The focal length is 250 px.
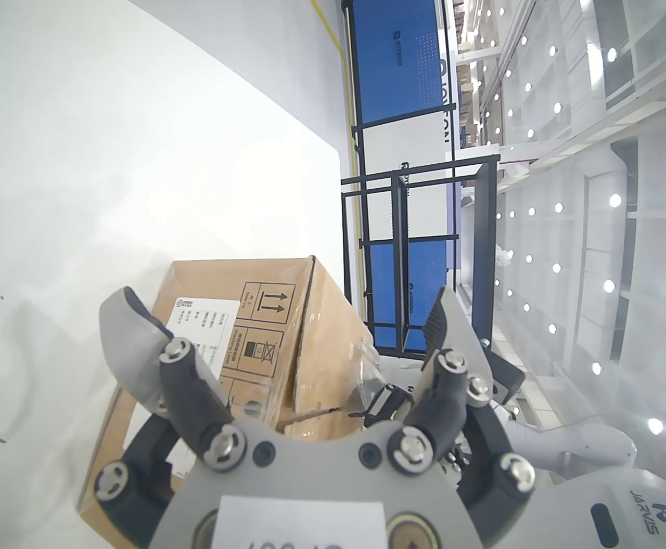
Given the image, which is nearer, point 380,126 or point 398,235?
point 398,235

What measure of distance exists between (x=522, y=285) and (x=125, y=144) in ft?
22.87

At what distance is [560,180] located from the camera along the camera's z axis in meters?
4.41

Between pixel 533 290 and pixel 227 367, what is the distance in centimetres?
666.8

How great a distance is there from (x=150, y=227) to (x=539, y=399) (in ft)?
22.48

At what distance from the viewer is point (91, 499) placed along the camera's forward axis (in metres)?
0.17

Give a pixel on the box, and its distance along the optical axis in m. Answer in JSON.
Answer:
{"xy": [234, 323], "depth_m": 0.198}

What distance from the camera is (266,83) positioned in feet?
4.87

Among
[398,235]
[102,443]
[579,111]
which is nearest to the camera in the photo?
[102,443]

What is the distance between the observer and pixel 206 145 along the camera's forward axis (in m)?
0.30

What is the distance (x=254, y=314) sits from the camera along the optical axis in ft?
0.64

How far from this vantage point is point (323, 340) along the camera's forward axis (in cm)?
20.6

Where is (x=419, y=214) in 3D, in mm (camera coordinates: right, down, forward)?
(1188, -754, 2910)

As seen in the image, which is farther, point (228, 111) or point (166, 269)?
point (228, 111)

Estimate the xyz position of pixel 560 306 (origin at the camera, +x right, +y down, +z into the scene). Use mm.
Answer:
(4618, 521, 4503)

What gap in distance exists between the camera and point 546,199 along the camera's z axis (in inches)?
187.43

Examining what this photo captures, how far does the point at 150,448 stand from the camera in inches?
2.82

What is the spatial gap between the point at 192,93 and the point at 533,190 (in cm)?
700.1
